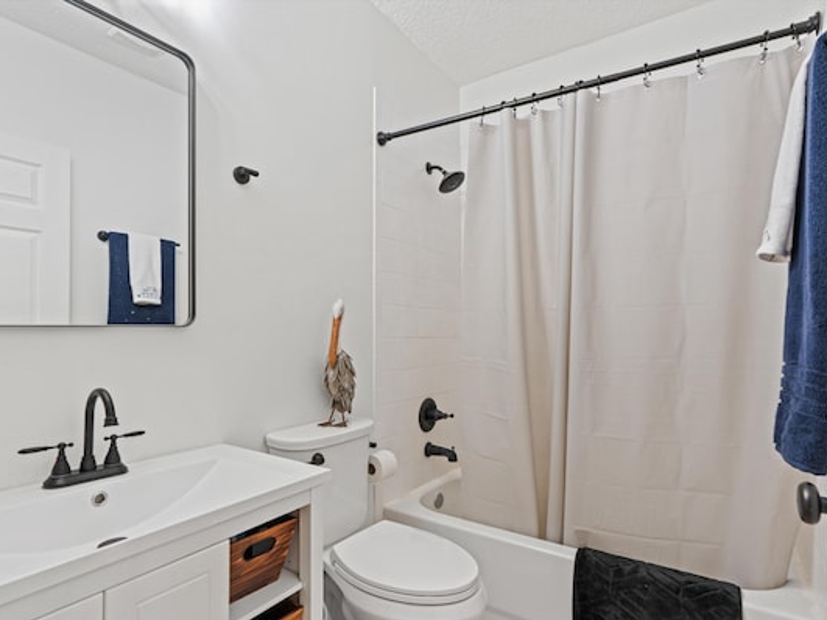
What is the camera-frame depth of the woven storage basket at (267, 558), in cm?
104.8
